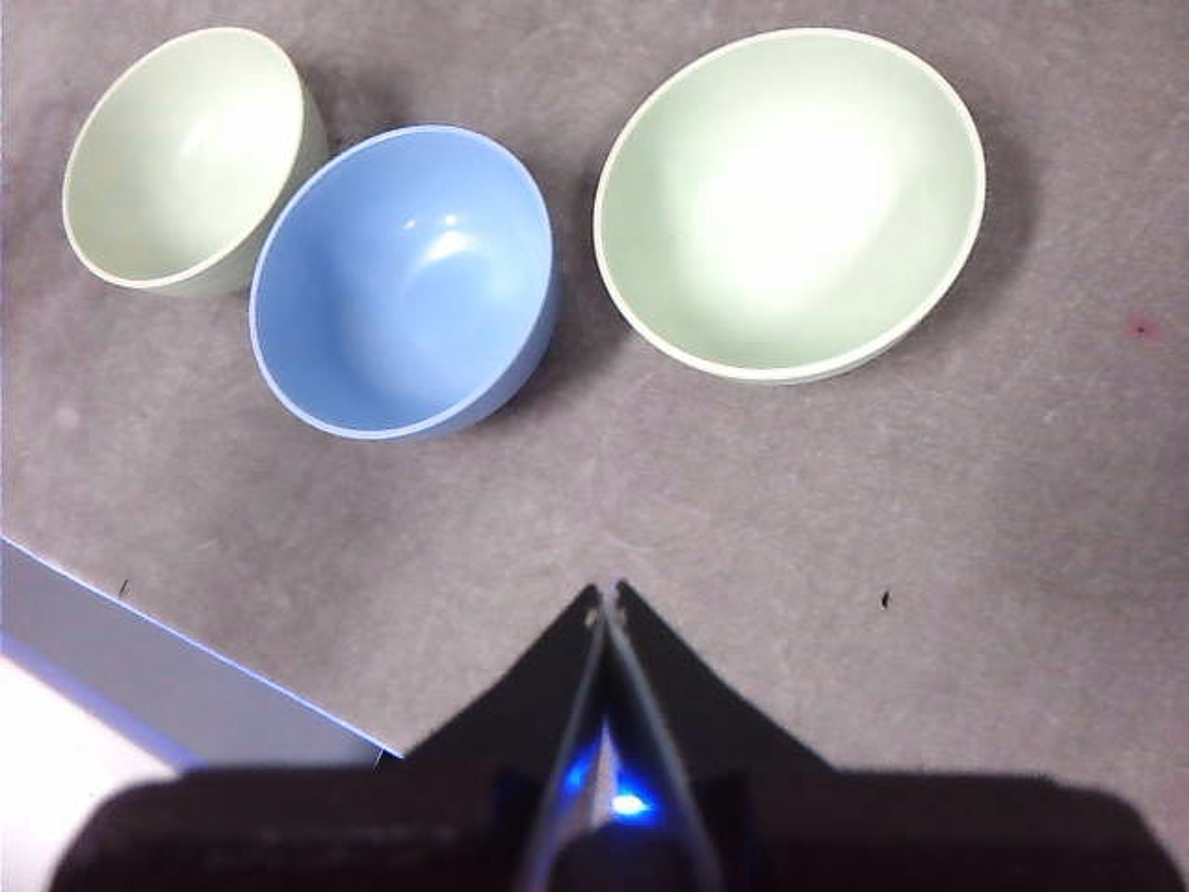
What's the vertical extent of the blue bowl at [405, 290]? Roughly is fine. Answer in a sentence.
It stands 5 centimetres high.
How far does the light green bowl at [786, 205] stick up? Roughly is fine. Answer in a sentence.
It's 5 centimetres tall.
